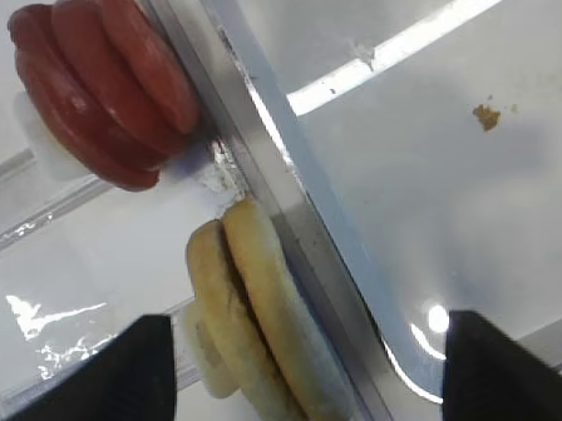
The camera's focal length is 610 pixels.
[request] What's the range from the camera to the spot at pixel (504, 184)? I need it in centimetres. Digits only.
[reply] 26.7
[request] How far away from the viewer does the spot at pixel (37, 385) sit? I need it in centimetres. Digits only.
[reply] 31.4
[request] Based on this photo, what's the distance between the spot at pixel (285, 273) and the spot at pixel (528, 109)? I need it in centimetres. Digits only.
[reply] 14.0
